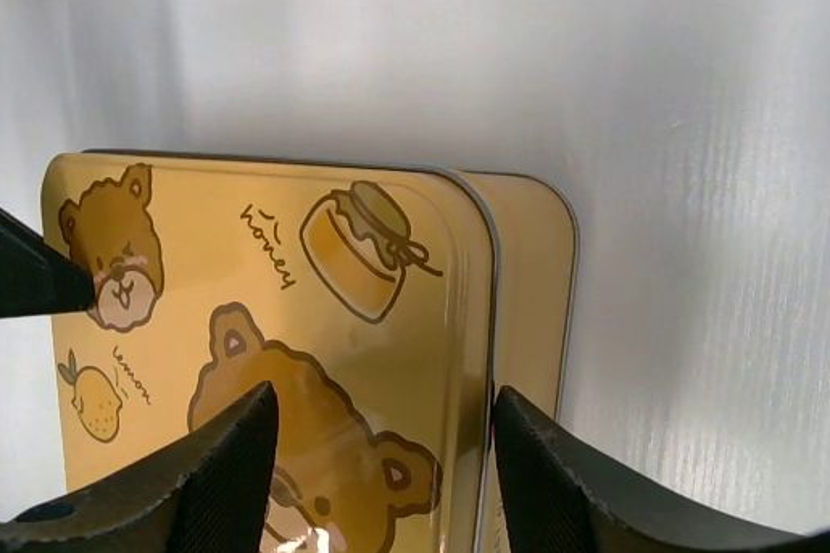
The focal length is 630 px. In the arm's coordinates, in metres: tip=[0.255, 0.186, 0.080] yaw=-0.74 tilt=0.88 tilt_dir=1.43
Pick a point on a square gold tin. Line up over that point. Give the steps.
Square gold tin: at (387, 292)
Spot straight below the gripper: (383, 404)
Gap right in the image ~ 0.004 m
Gap up in the image ~ 0.027 m
Image right, in the arm's axes = (cos(yaw), sin(yaw)) = (cos(-0.74), sin(-0.74)) = (0.738, -0.674)
Image up, in the arm's axes = (-sin(yaw), cos(yaw)) = (0.674, 0.738)
Move = gap right * image right + gap up * image up = 0.004 * (0.738, -0.674) + 0.027 * (0.674, 0.738) = (0.021, 0.017) m
New position = tip + move = (0.255, 0.186) + (0.021, 0.017) = (0.276, 0.203) m
Length of the move = sqrt(0.021**2 + 0.017**2) = 0.027 m
Already lined up (within 0.02 m)? 0.027 >= 0.02, so no
